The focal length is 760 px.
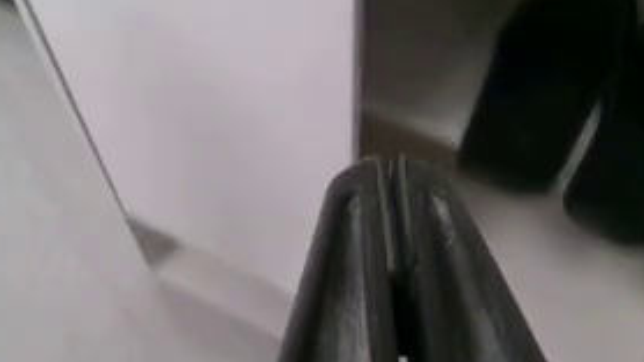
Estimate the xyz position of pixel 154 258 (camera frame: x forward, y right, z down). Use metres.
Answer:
(0.924, -0.204, 0.095)

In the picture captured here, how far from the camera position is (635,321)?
74.4 cm

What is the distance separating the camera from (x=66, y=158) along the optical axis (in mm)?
1061

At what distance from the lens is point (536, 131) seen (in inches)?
22.38

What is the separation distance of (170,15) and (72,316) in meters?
0.554

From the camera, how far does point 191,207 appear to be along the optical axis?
73.5 centimetres

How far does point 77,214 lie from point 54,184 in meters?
0.061

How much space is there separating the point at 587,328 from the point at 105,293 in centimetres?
57.9

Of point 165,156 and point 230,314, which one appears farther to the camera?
point 230,314

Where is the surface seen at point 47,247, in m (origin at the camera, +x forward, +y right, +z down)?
(0.996, -0.359, 0.087)

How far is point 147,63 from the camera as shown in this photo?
573mm

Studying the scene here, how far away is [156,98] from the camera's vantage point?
1.997ft

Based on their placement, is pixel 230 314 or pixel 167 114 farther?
pixel 230 314

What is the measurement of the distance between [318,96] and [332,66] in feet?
0.113

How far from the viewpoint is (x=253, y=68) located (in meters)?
0.518

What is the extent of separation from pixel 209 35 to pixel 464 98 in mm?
207

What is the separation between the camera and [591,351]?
732 mm

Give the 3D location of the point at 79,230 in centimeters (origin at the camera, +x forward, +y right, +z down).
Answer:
(100.4, -31.9, 6.6)

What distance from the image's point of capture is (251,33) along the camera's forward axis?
0.491 meters

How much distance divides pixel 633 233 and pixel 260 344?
1.686 feet
